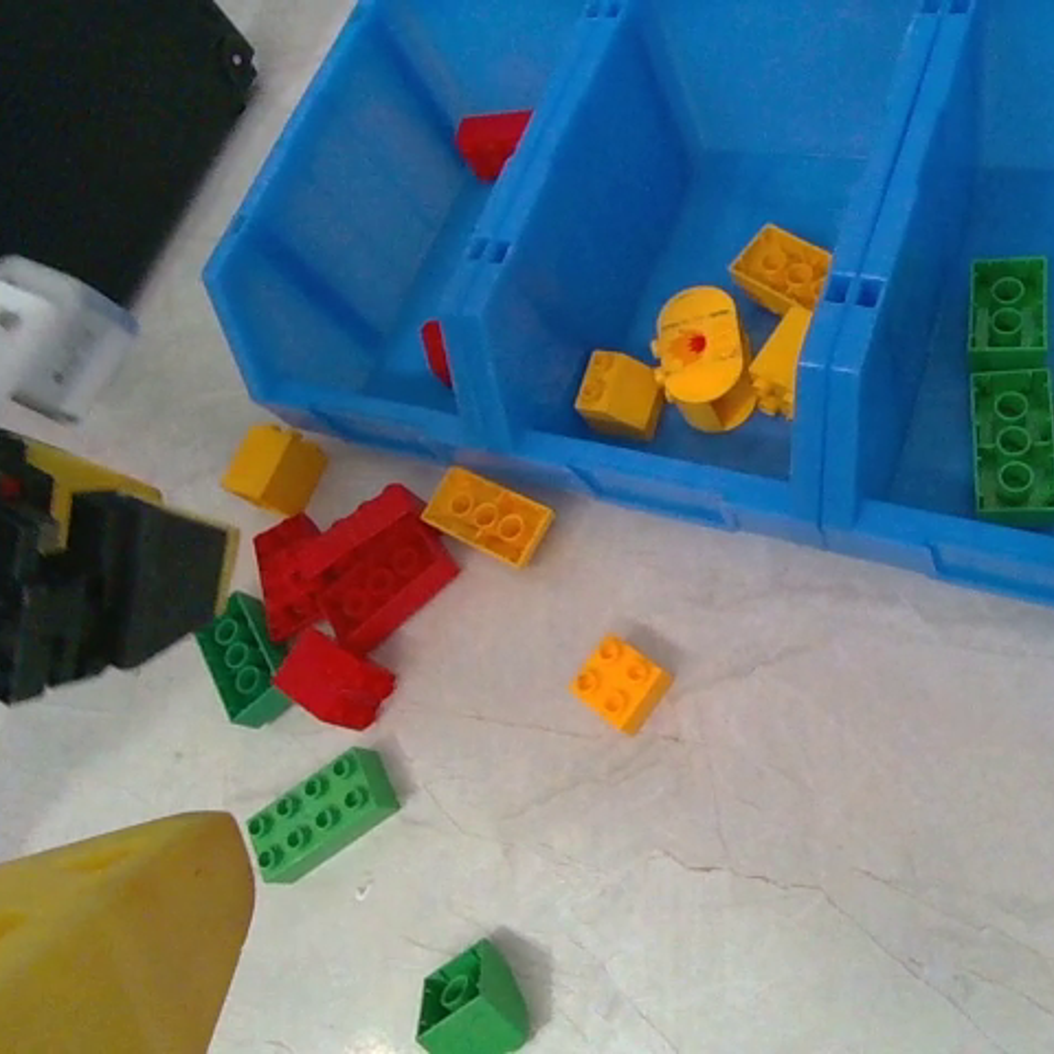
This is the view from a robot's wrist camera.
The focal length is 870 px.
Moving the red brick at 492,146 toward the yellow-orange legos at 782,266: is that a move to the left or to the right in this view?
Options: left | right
right
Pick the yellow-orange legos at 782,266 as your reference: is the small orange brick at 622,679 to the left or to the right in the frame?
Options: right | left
left
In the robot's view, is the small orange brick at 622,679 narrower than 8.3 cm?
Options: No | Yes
Yes
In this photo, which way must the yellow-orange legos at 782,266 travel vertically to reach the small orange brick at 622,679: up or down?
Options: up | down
down
